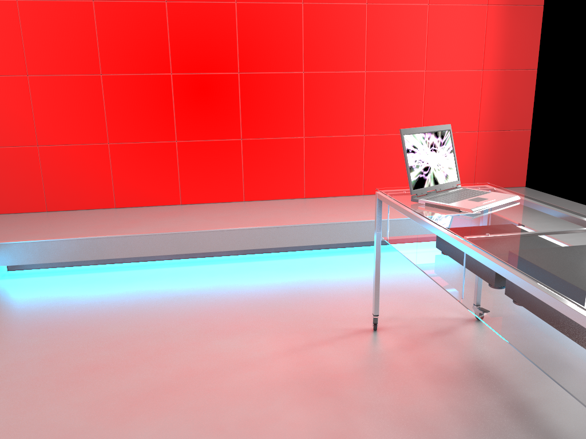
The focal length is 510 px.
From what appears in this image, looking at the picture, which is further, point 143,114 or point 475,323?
point 143,114

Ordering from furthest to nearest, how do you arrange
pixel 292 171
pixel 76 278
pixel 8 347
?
pixel 292 171 > pixel 76 278 > pixel 8 347

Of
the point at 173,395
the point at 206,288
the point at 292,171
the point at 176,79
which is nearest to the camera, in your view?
the point at 173,395

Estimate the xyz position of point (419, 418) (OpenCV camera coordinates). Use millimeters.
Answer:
(445, 703, 1789)

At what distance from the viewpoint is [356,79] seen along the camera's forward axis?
4.01 meters

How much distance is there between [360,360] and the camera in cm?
217

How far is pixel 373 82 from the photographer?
4.04m

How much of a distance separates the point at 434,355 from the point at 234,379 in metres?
0.86

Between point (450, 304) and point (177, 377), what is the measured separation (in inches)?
57.9

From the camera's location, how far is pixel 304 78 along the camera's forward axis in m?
3.94

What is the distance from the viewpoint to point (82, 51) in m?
3.63

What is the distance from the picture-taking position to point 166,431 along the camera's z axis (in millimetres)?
1742

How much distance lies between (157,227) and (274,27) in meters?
1.74

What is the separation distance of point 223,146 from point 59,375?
7.43 ft

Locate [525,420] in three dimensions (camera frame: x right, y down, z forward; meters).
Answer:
(0.81, 0.70, 1.77)

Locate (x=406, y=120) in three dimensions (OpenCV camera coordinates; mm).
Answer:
(928, -810, 4166)

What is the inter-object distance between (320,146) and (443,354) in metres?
2.26

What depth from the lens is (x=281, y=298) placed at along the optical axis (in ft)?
9.29

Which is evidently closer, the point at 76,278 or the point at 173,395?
the point at 173,395

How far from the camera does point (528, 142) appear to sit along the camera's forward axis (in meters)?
4.40

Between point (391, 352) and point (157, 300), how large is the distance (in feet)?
4.38

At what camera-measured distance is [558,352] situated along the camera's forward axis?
1.28m

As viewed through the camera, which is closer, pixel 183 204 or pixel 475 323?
pixel 475 323
